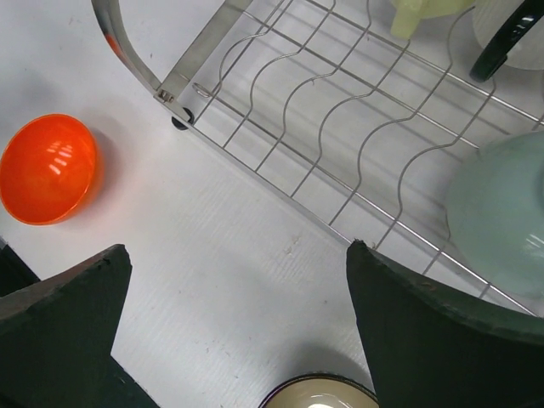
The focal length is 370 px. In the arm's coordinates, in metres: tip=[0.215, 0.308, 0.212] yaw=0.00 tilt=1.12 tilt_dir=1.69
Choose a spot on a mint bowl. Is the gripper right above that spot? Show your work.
Mint bowl: pixel (525, 212)
Spot straight below the gripper: (292, 273)
Offset right in the picture ≈ 0.149 m
Offset up in the picture ≈ 0.027 m
Picture right, in the arm's axes = (cos(yaw), sin(yaw)) = (cos(0.00), sin(0.00)) = (1.000, 0.000)
Picture up, in the arm's axes = (-sin(yaw), cos(yaw)) = (0.000, 1.000)
Move = offset right × picture right + offset up × picture up = 0.149 × (1.000, 0.000) + 0.027 × (0.000, 1.000) = (0.149, 0.027) m
Target = tip + move = (0.215, 0.308) + (0.149, 0.027) = (0.364, 0.335) m
Length of the move = √(0.149² + 0.027²) = 0.151 m
Lined up (within 0.02 m)? 0.151 ≥ 0.02, so no
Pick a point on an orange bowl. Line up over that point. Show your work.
Orange bowl: pixel (44, 170)
Spot straight below the gripper: (292, 273)
Offset right in the picture ≈ -0.253 m
Offset up in the picture ≈ 0.109 m
Picture right, in the arm's axes = (cos(yaw), sin(yaw)) = (cos(0.00), sin(0.00)) = (1.000, 0.000)
Picture up, in the arm's axes = (-sin(yaw), cos(yaw)) = (0.000, 1.000)
Move = offset right × picture right + offset up × picture up = -0.253 × (1.000, 0.000) + 0.109 × (0.000, 1.000) = (-0.253, 0.109) m
Target = tip + move = (0.215, 0.308) + (-0.253, 0.109) = (-0.038, 0.417) m
Length of the move = √((-0.253)² + 0.109²) = 0.275 m
Lined up before the move (within 0.02 m)? 0.275 ≥ 0.02, so no
